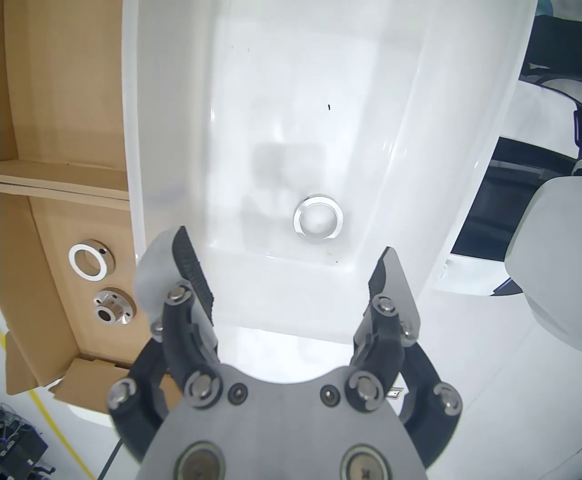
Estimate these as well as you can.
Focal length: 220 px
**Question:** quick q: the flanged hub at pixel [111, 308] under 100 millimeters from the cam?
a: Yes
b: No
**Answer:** b

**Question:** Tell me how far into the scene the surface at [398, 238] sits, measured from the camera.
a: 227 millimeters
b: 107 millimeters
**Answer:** a

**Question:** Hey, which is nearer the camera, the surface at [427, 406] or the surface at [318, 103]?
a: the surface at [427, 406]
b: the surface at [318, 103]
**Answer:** a

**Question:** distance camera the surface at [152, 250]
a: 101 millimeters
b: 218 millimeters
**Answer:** a

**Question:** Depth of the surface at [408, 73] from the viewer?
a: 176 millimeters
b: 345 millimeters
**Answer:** a

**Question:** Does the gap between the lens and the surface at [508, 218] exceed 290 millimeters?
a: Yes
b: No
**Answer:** a

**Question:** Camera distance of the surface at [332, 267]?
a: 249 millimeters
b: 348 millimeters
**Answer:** a

